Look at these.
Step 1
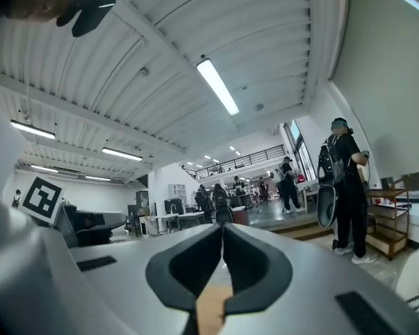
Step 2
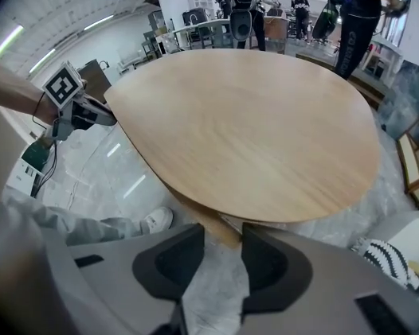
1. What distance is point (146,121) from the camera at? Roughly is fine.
15 centimeters.
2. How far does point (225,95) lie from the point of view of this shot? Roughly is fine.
15 centimeters.
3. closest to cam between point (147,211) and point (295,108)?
Point (295,108).
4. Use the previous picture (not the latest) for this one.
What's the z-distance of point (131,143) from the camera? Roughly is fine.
304 centimeters.
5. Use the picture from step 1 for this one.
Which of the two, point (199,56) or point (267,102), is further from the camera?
Point (267,102).
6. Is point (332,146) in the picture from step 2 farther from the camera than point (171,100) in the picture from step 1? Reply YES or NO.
NO.
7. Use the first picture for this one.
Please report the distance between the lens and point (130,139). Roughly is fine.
287 centimeters.
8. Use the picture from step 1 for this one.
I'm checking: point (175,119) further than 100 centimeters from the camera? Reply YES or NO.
YES.
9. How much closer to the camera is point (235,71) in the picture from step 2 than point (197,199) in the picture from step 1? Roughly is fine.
402 centimeters.
